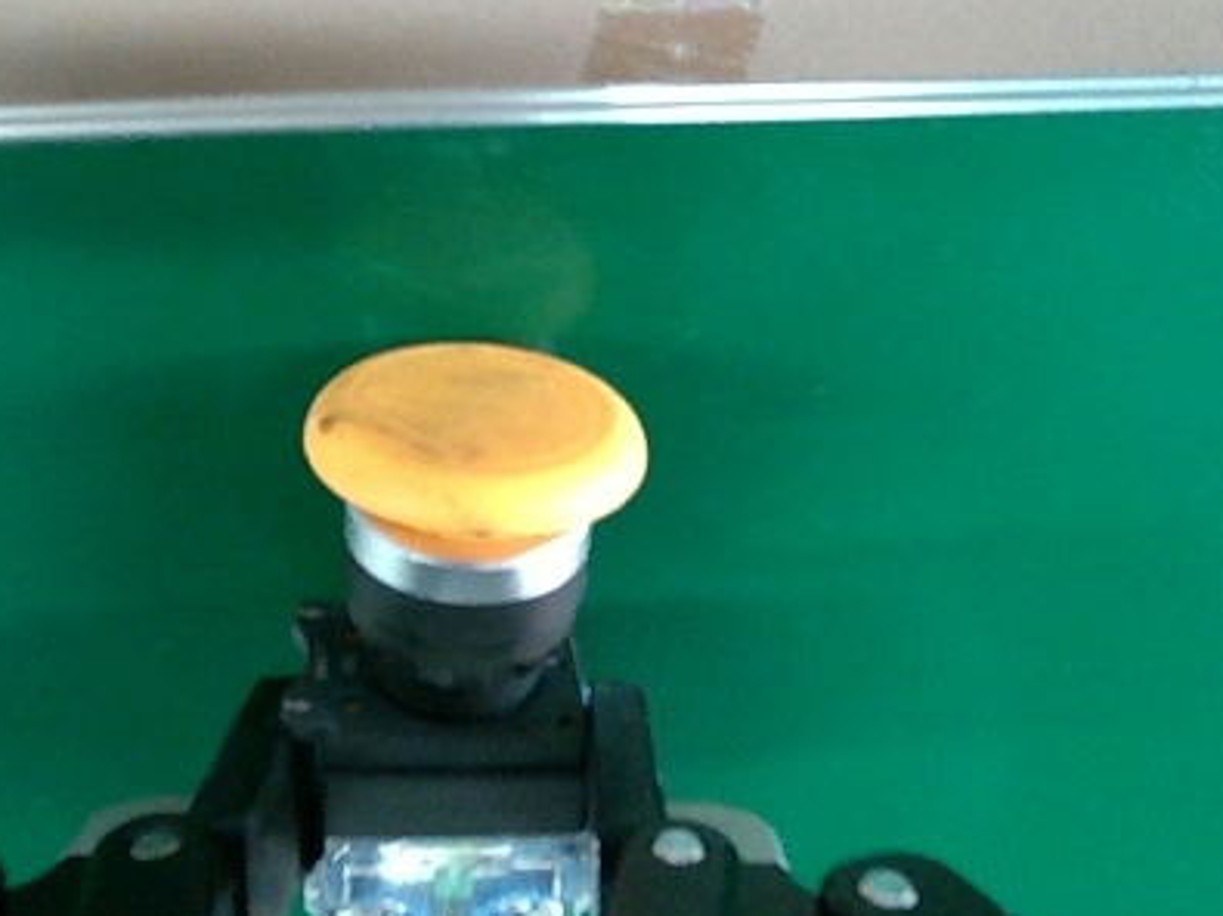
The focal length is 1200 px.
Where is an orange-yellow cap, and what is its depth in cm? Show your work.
Location: (475, 453)
Opposite edges: (308, 453), (645, 453)
Size in the image = 645 − 308 = 337 px
Real size ≈ 3.8 cm
Distance = focal length × real size ÷ size in the image = 1200 × 3.8 ÷ 337 = 13.5 cm
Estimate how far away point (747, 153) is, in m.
0.154
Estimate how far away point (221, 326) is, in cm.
15.6
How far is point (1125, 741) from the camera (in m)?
0.189
